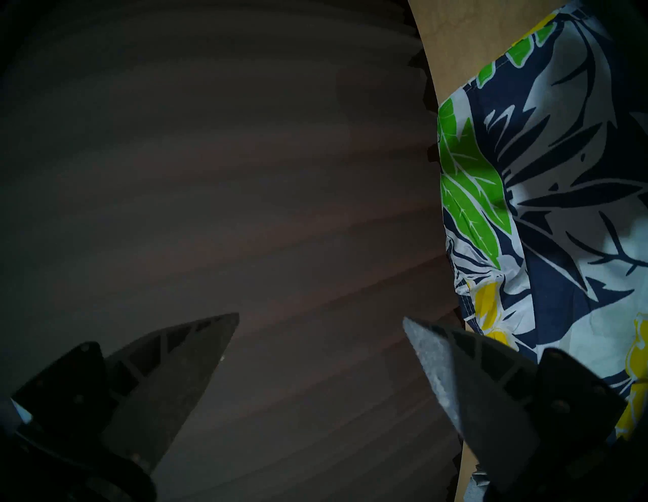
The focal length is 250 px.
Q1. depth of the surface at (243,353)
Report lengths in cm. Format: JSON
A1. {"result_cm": 67.6}

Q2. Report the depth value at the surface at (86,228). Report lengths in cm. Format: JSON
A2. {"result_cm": 46.7}

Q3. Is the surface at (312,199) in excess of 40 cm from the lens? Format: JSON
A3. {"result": true}

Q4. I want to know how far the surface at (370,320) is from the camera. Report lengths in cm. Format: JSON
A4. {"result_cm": 88.2}

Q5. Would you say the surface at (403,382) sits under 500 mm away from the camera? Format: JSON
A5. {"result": false}

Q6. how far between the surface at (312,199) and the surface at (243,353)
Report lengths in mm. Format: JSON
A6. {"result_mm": 485}

